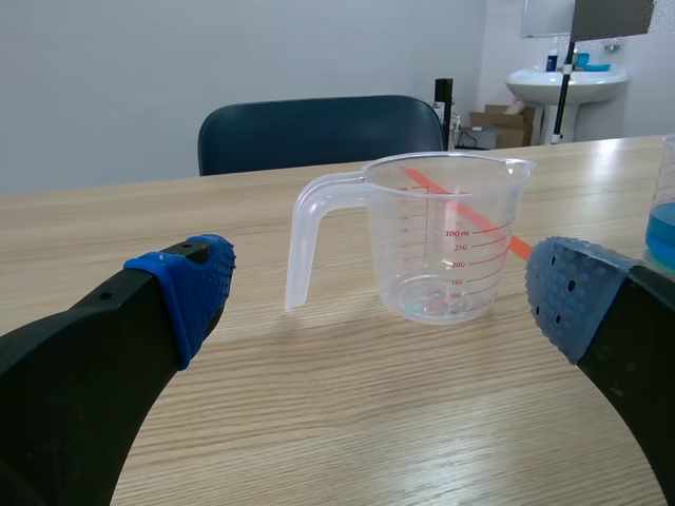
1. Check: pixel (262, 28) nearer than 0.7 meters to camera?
no
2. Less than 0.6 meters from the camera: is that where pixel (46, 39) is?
no
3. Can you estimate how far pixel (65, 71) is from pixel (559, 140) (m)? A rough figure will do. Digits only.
1.8
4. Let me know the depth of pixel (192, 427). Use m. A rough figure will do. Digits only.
0.2
